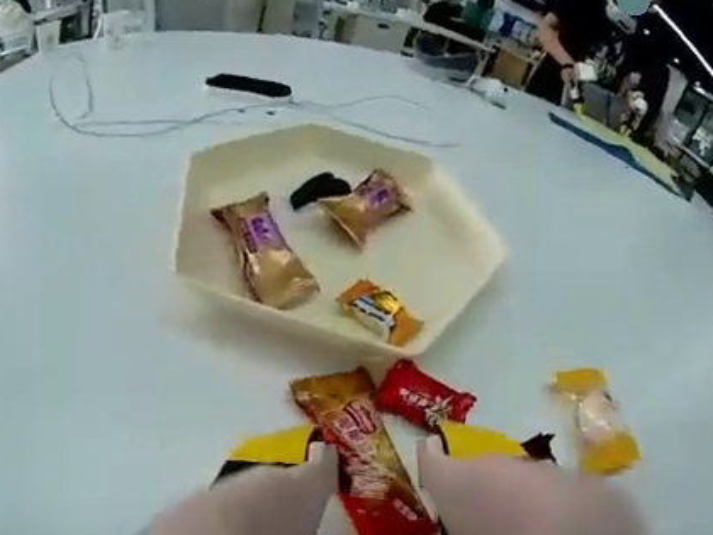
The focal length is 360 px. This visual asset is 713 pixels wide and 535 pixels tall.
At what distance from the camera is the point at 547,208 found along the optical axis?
356mm

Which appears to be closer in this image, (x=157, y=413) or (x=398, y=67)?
(x=157, y=413)

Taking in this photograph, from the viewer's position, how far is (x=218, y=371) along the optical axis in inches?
6.07

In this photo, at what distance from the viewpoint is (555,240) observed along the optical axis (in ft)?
1.01

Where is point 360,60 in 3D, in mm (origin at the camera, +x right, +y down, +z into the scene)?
(6, -443, 680)

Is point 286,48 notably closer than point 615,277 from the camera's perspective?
No

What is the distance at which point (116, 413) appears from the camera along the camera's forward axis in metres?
0.12

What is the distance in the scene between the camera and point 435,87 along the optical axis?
0.64 metres

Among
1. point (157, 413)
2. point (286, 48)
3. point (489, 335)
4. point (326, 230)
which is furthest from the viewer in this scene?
point (286, 48)

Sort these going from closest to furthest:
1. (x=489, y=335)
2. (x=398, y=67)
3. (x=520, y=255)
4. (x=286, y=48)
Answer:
1. (x=489, y=335)
2. (x=520, y=255)
3. (x=286, y=48)
4. (x=398, y=67)

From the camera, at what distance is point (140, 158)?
0.26 m

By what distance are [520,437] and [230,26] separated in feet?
5.88

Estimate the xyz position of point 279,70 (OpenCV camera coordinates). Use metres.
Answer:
(-0.127, -0.314, 0.506)

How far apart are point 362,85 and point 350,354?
48.4cm

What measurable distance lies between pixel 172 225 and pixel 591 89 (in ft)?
4.86

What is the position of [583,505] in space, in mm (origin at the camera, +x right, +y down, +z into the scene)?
(38, 41, 42)

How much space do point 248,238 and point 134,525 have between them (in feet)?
0.50

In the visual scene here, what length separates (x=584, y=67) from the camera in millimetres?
879

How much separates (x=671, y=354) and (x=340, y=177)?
0.34 metres

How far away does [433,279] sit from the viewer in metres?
0.22

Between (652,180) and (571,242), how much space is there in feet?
2.37

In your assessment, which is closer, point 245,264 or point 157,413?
point 157,413

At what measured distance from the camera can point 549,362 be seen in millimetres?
197
